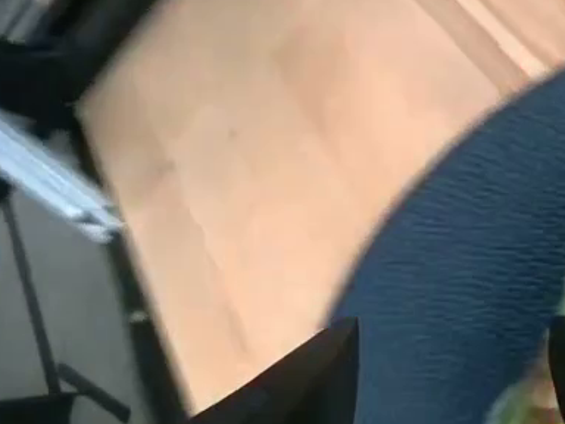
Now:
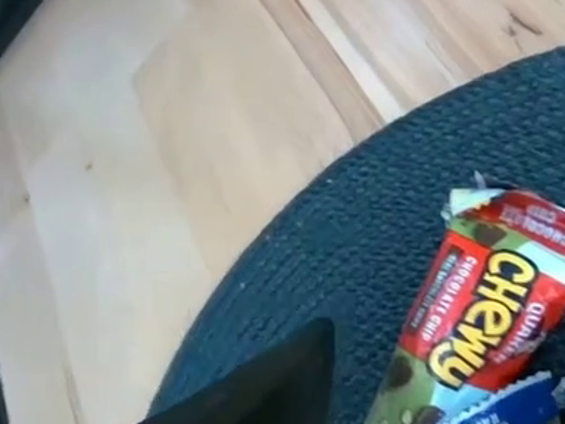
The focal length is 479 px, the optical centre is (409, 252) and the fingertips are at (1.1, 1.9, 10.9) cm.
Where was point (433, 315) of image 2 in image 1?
out of view
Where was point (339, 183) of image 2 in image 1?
[493, 131]
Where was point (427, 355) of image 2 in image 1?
out of view
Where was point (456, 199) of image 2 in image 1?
out of view
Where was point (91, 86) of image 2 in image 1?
[229, 64]
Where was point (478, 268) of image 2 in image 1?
out of view
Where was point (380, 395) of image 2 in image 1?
out of view
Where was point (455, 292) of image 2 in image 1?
out of view
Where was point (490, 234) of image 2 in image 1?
out of view
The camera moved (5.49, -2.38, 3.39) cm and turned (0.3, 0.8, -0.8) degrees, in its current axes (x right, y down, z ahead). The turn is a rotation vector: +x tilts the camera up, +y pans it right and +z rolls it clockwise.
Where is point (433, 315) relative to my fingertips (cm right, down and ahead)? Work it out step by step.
In image 1: out of view, so can't triangulate
Estimated depth ~ 11.3 cm
Right of the camera = (x - centre x) * depth / focal length = (433 - 409) * 11.3 / 479 = 0.6 cm
Down from the camera = (y - centre y) * depth / focal length = (315 - 252) * 11.3 / 479 = 1.5 cm
From the fingertips = (right, down, depth) - fingertips = (0.6, 1.5, 11.3) - (1.1, 1.9, 10.9) = (-0.5, -0.4, 0.4) cm
Would closing now pinch that exact spot? yes
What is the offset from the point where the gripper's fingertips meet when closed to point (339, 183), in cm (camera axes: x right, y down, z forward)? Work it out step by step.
In image 1: (493, 131)
Lens distortion: small
Corrected for the turn = (493, 131) rotated by (-0.3, -0.8, 0.8) degrees = (488, 135)
Shift in x = 488 - 339 = 149 px
Pixels from centre = 488 - 409 = 79 px
Depth = (focal length * move right - pixels from centre * move ahead) / shift = (479 * 5.49 - 79 * 3.39) / 149 = (2629.71 - 267.81) / 149 = 2361.9 / 149 = 15.9 cm
Right of the camera = (x - centre x) * depth / focal length = (339 - 409) * 15.9 / 479 = -2.3 cm
Down from the camera = (y - centre y) * depth / focal length = (183 - 252) * 15.9 / 479 = -2.3 cm
From the fingertips = (right, down, depth) - fingertips = (-2.3, -2.3, 15.9) - (1.1, 1.9, 10.9) = (-3.4, -4.2, 5.0) cm
Would closing now pinch that exact spot? no
